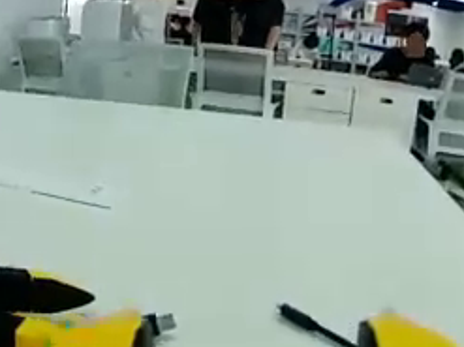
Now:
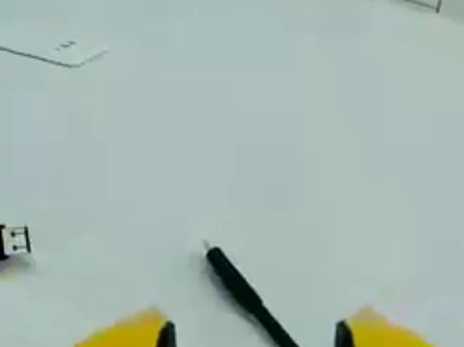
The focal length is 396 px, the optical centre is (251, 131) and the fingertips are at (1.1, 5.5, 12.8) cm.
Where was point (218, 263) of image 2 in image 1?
[290, 314]
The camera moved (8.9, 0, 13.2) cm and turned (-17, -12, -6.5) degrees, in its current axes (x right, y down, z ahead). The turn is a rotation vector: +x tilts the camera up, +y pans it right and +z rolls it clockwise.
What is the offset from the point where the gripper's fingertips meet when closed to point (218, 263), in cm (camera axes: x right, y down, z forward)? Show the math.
In image 1: (290, 314)
Lens distortion: significant, but it mostly cancels in the depth
Corrected for the turn = (290, 314) rotated by (17, 12, 6.5) degrees = (356, 197)
Parallax in x = 356 - 218 = 138 px
Pixels from centre = 356 - 251 = 105 px
Depth = (focal length * move right - pixels from centre * move ahead) / parallax = (396 * 8.9 - 105 * 13.2) / 138 = (3524.4 - 1386) / 138 = 2138.4 / 138 = 15.5 cm
Right of the camera ~ -1.3 cm
Down from the camera ~ 5.4 cm
Offset = (right, down, depth) - fingertips = (-1.3, 5.4, 15.5) - (1.1, 5.5, 12.8) = (-2.4, -0.1, 2.7) cm
Between the fingers? no
